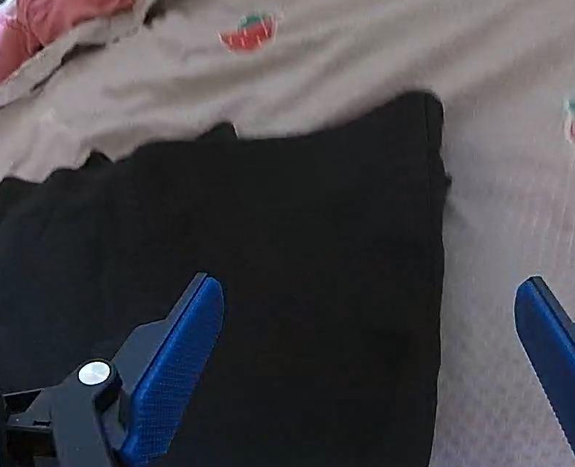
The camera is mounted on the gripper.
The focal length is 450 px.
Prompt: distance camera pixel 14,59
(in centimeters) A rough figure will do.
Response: I'd estimate 71 centimeters.

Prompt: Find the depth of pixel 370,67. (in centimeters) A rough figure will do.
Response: I'd estimate 25 centimeters.

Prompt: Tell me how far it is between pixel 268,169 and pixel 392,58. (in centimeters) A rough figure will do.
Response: It comes to 10 centimeters.

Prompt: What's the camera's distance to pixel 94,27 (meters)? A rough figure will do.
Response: Looks like 0.51 meters.

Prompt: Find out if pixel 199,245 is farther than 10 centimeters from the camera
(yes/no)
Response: Yes.

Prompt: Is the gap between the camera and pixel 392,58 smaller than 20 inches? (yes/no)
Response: Yes.

